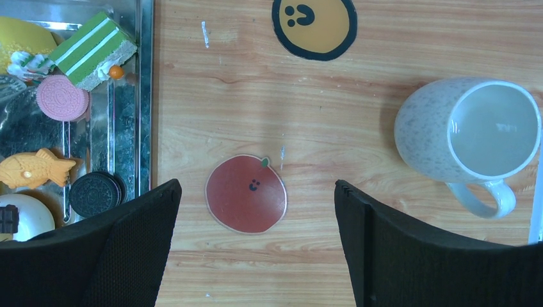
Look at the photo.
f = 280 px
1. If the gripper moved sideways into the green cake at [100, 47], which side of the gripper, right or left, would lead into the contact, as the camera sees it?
Left
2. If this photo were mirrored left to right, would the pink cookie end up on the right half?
Yes
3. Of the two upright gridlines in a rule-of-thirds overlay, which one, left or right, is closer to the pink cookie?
Left
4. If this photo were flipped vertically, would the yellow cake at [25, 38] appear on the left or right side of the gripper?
Left
